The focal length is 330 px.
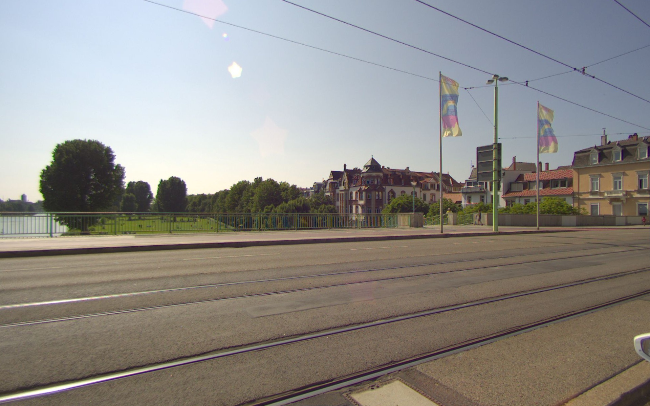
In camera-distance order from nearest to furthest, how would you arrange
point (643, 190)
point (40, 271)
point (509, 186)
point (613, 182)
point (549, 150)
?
point (40, 271), point (549, 150), point (643, 190), point (613, 182), point (509, 186)

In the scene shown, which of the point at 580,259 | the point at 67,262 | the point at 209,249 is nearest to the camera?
the point at 67,262

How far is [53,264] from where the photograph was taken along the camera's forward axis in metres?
8.31

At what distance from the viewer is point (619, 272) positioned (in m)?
7.57

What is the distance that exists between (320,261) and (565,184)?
59.1 metres

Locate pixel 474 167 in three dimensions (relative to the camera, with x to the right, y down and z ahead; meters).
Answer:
(11.35, -2.83, 25.66)

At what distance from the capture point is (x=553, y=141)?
86.3 feet

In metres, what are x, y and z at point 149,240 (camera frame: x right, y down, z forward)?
(-6.81, 1.30, 12.77)

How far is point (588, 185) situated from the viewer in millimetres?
50079

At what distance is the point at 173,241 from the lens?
12930mm

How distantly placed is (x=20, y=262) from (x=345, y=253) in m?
8.93

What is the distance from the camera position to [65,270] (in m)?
7.63

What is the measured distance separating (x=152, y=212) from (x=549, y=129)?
94.9 feet

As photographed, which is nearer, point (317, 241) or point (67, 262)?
point (67, 262)

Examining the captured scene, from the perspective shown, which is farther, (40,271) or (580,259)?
(580,259)

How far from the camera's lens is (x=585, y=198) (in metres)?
50.2

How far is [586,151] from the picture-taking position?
50.0m

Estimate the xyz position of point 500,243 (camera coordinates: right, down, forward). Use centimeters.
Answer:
(744, 158, 1435)

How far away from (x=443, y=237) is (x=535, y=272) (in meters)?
10.6

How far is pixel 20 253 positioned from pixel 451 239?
55.5 feet

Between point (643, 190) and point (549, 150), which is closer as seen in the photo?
point (549, 150)

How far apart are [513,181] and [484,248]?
5855 centimetres

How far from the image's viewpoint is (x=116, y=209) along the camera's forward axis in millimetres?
16360
